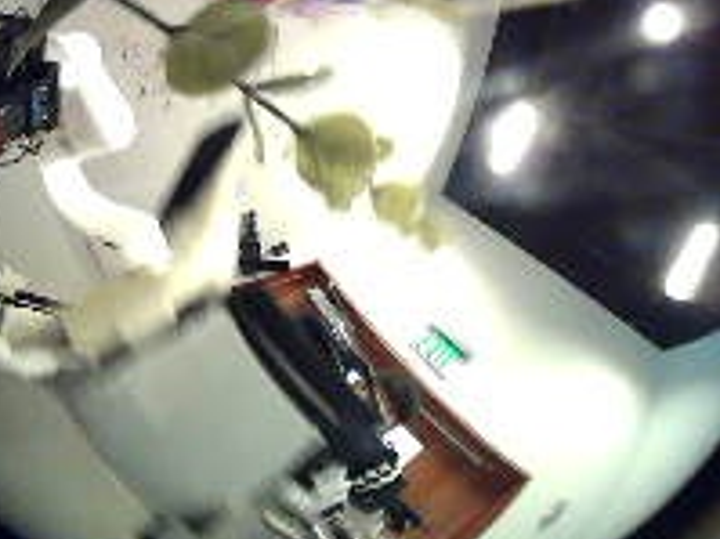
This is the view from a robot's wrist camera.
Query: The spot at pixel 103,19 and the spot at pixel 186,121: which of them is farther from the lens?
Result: The spot at pixel 186,121
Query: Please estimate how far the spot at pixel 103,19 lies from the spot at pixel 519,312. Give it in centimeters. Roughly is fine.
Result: 266 centimeters
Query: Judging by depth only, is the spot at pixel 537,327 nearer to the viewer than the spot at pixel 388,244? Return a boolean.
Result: True
